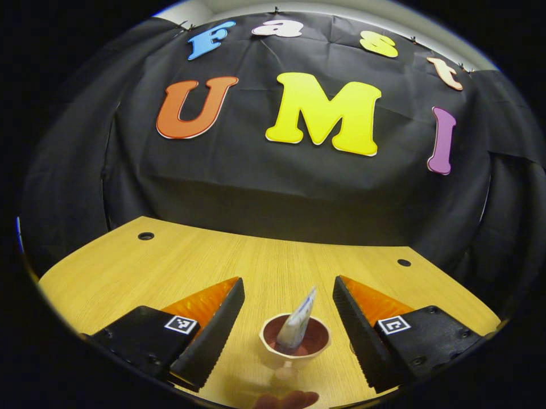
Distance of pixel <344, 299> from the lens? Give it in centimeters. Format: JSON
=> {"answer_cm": 10.7}
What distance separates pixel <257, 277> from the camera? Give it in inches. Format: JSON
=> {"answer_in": 13.4}
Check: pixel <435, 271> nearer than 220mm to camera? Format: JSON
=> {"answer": false}
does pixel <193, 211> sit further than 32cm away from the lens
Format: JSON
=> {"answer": true}
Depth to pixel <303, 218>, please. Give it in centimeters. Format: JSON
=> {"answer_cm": 53.5}
